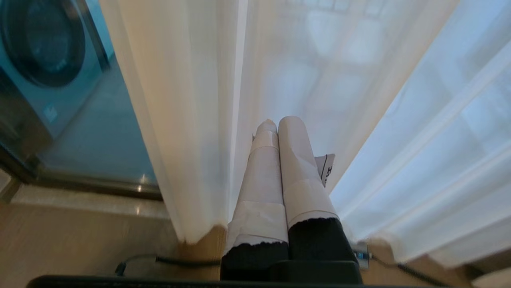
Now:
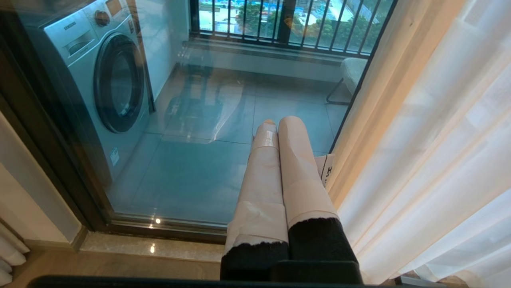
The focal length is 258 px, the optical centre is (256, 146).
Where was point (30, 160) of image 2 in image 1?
out of view
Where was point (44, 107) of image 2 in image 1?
out of view
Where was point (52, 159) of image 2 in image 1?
out of view
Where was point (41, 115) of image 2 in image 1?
out of view
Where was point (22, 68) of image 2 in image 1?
out of view
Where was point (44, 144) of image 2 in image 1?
out of view
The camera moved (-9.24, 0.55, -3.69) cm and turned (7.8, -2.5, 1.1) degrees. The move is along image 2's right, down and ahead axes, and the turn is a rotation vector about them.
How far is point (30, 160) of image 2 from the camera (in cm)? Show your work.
Same point in image 1: out of view, so can't triangulate
Estimated depth ≈ 79.5 cm
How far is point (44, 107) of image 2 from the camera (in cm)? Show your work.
Same point in image 1: out of view, so can't triangulate
Estimated depth ≈ 68.5 cm
